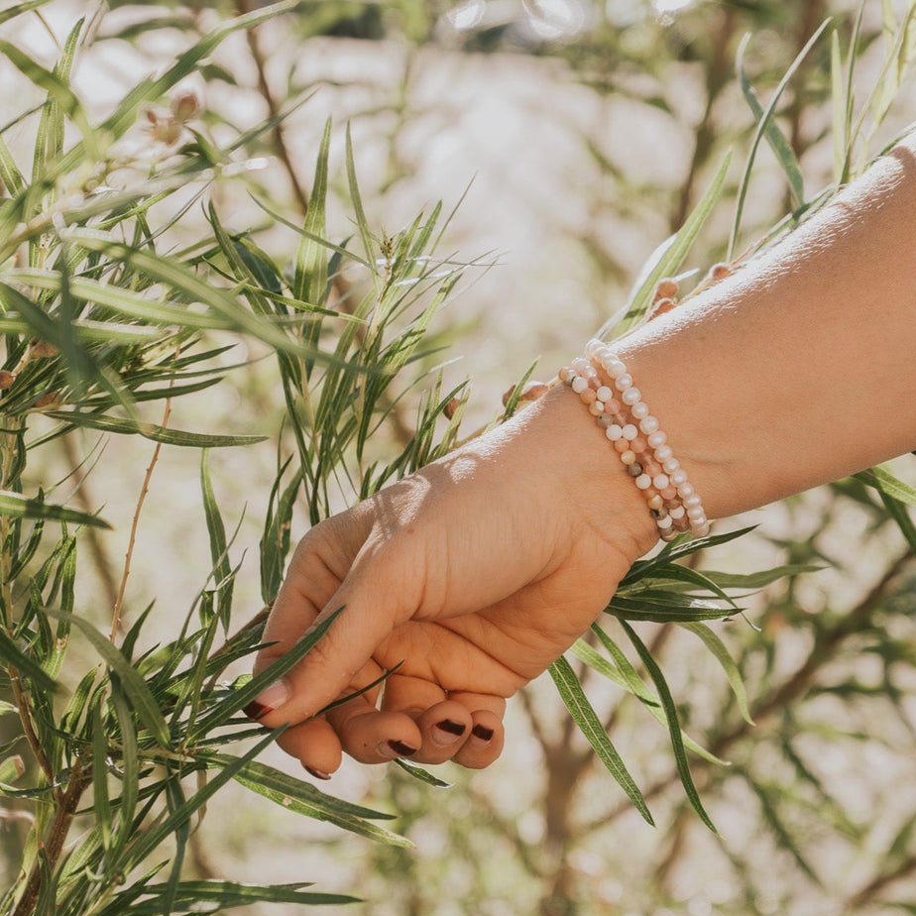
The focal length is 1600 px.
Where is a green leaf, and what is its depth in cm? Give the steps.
Pixel: (762, 134)
Opposite edges: (726, 254), (826, 18)
Size in pixels = √((826 − 726)² + (254 − 18)²) = 256 px
Physical size ≈ 7.4 cm
Depth = focal length × physical size / size in pixels = 1600 × 7.4 / 256 = 46.2 cm
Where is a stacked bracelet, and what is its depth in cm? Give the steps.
Pixel: (636, 440)
Opposite edges: (586, 347), (693, 533)
Size in pixels = √((693 − 586)² + (533 − 347)²) = 215 px
Physical size ≈ 6.1 cm
Depth = focal length × physical size / size in pixels = 1600 × 6.1 / 215 = 45.4 cm
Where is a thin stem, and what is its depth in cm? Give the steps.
Pixel: (134, 528)
Opposite edges: (110, 640), (176, 350)
Size in pixels = √((176 − 110)² + (640 − 350)²) = 297 px
Physical size ≈ 7.5 cm
Depth = focal length × physical size / size in pixels = 1600 × 7.5 / 297 = 40.4 cm
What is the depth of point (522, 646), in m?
0.477
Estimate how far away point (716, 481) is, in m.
0.463
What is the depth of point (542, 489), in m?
0.448
